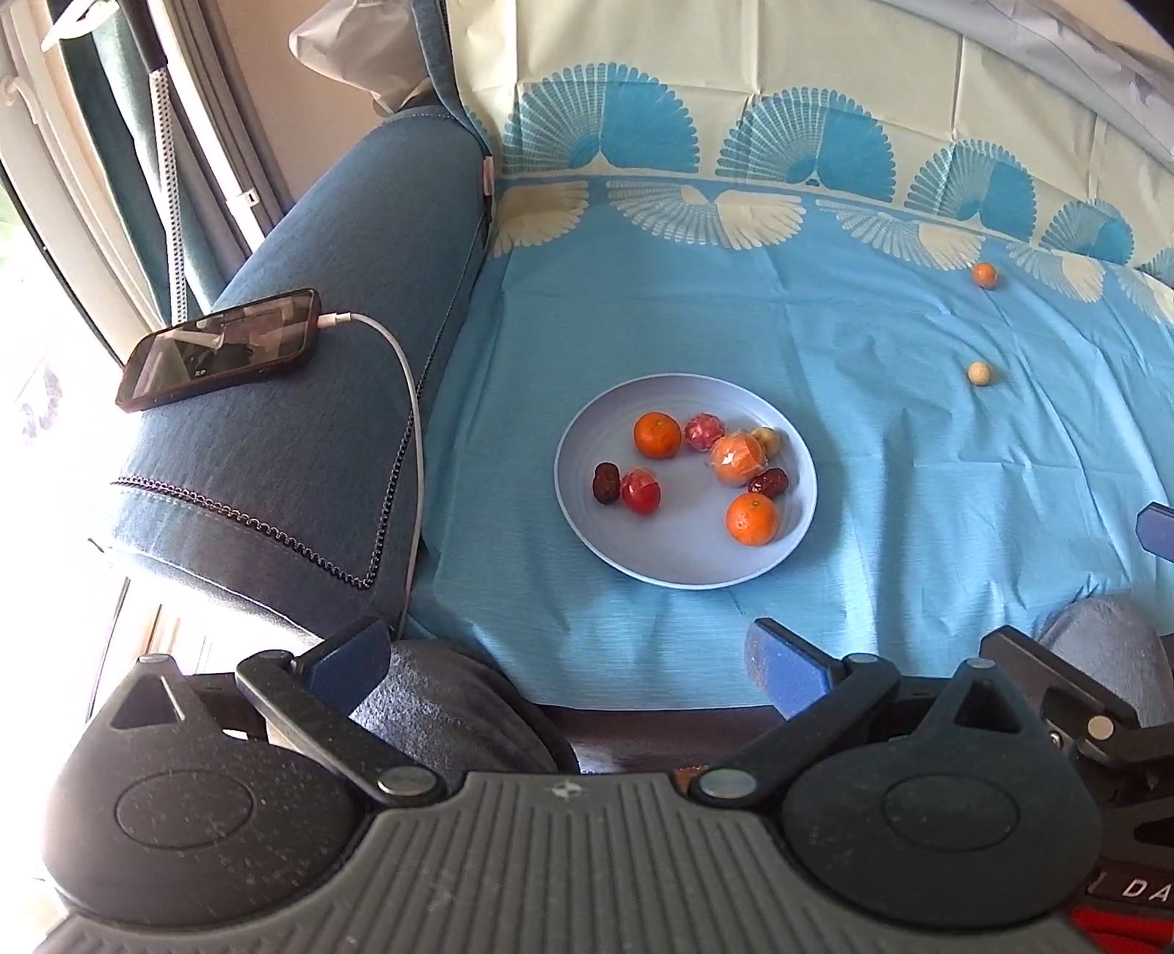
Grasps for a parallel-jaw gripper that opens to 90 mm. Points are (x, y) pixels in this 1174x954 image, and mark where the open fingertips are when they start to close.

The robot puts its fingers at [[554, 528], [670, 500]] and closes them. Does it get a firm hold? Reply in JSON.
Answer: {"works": true}

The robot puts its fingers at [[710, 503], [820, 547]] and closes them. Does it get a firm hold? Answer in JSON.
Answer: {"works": true}

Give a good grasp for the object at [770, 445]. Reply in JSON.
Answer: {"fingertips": [[552, 498], [666, 489]]}

